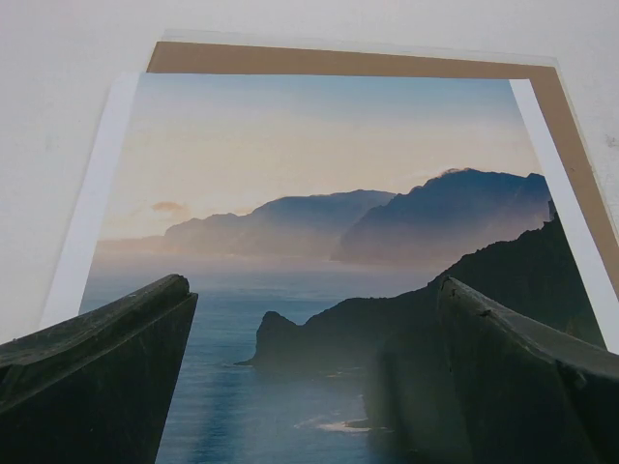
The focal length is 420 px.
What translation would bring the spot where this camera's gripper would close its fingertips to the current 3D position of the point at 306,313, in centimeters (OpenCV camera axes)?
(-0.3, 2.3, 6.3)

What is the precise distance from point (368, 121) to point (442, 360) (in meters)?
0.162

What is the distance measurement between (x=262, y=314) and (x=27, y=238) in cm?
13.9

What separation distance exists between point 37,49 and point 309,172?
229 millimetres

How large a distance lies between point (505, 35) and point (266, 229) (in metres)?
0.266

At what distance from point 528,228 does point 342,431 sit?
6.17 inches

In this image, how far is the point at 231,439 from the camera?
182 millimetres

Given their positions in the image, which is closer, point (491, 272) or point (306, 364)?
point (306, 364)

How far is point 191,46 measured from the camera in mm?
319

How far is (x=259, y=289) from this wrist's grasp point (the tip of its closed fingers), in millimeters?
75

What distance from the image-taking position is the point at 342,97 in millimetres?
295

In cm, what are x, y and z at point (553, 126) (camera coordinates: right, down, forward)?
(17.1, -7.4, 28.6)

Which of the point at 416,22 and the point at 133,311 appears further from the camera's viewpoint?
the point at 416,22

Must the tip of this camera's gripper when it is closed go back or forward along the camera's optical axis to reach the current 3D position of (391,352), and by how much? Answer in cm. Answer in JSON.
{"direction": "forward", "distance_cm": 5.3}

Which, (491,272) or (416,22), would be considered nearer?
(491,272)

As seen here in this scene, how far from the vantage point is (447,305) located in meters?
0.135

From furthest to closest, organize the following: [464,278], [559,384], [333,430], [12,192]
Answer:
[12,192]
[464,278]
[333,430]
[559,384]

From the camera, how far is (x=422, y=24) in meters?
0.342

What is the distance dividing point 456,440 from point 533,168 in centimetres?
17.6

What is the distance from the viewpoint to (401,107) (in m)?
0.291

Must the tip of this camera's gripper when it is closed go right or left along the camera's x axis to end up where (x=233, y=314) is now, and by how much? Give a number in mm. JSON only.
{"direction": "left", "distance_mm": 39}

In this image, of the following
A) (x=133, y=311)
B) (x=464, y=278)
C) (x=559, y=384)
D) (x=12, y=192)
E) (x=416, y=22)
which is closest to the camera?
(x=559, y=384)

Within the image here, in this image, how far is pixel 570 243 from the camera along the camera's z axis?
237mm

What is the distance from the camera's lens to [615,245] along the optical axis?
0.238 metres

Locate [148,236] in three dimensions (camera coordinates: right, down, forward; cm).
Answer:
(-8.9, 0.2, 23.5)

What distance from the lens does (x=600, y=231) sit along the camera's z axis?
242 millimetres

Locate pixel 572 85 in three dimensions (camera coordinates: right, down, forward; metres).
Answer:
(0.201, -0.112, 0.310)
